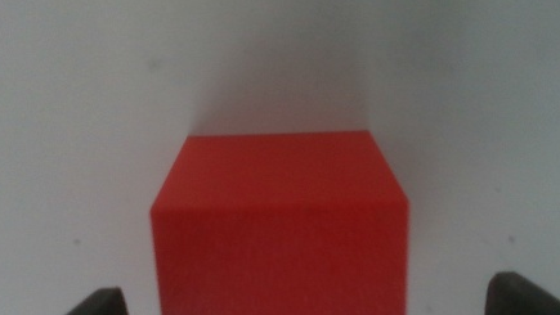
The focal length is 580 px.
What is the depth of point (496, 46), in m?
0.141
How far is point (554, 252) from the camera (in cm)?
15.8
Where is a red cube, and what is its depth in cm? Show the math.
Location: (281, 210)
Opposite edges: (157, 270), (406, 270)
Size in the image = 406 - 157 = 249 px
Actual size: about 4.7 cm
Depth = focal length * actual size / size in the image = 580 * 4.7 / 249 = 10.9 cm
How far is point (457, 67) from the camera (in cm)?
14.2
